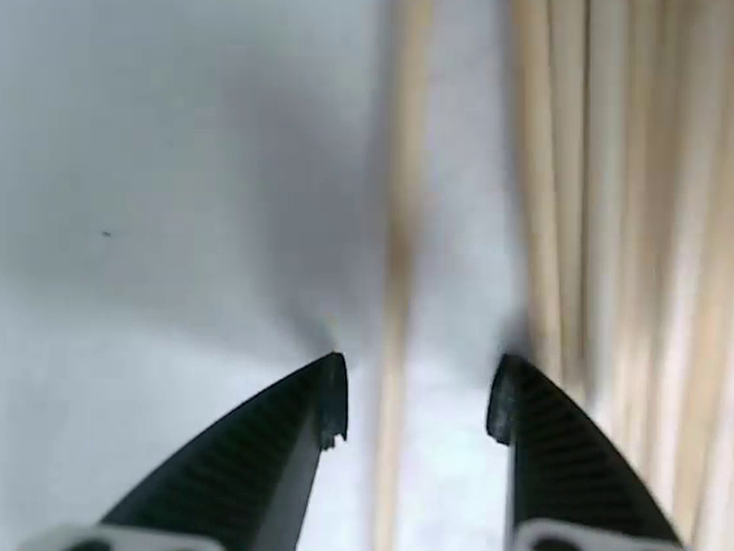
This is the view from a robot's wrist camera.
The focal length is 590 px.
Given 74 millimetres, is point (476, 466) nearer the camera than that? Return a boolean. false
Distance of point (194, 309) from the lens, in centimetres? I'd say 14.1 centimetres.
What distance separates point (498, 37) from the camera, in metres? It's about 0.115 metres away.
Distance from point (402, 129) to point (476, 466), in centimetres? I get 9.5 centimetres.
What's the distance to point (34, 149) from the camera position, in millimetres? Point (34, 149) sits about 124 millimetres away.
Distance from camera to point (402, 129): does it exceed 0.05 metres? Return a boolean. true
